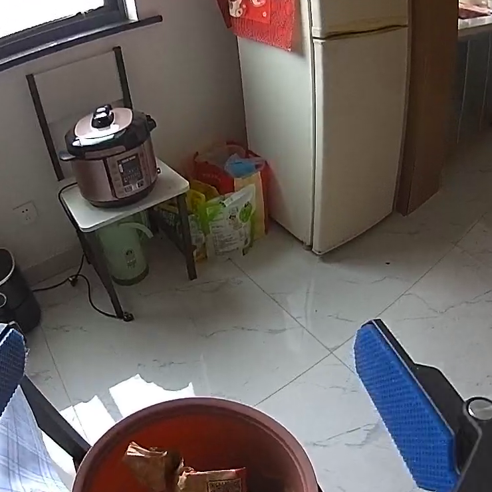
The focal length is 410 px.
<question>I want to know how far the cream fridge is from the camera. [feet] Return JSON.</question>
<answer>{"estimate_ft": 4.0}</answer>
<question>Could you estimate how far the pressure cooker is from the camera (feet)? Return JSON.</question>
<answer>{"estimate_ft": 3.9}</answer>
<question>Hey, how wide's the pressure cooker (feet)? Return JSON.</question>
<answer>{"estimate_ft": 0.9}</answer>
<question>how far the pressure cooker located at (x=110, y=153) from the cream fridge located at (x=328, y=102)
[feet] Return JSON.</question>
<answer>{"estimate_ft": 2.3}</answer>
